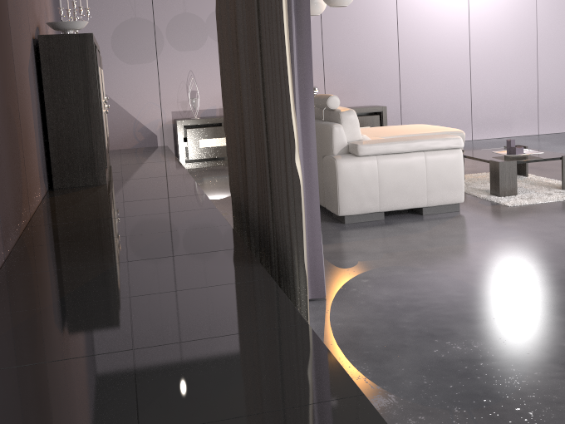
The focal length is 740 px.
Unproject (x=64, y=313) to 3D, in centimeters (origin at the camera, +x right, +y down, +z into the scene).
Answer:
(-70, 32, 246)

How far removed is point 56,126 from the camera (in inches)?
207

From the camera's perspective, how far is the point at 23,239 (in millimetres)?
3658

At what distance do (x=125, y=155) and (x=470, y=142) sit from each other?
14.7 ft

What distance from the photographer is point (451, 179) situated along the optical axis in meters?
5.02

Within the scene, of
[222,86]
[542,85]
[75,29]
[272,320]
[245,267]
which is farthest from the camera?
[542,85]

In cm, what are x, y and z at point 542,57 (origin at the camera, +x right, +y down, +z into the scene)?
(352, -208, 962)

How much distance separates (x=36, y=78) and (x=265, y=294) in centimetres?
333

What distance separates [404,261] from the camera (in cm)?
392

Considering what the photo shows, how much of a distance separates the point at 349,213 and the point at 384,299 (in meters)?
1.65

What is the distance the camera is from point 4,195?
341cm

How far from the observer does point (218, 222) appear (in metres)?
3.76

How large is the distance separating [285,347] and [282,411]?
373 millimetres

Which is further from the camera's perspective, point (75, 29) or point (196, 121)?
point (196, 121)

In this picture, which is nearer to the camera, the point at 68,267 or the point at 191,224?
the point at 68,267

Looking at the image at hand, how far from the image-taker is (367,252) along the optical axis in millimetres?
4169

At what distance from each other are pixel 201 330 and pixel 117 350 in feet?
0.80

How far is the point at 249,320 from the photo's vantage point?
2.26 meters

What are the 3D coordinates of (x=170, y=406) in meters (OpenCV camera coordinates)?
(-0.25, 0.44, 1.72)

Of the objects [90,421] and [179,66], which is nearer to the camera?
[90,421]

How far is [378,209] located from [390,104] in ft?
15.0

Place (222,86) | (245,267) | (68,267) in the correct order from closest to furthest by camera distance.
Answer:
(245,267) → (68,267) → (222,86)

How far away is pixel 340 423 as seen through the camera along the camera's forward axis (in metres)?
1.57
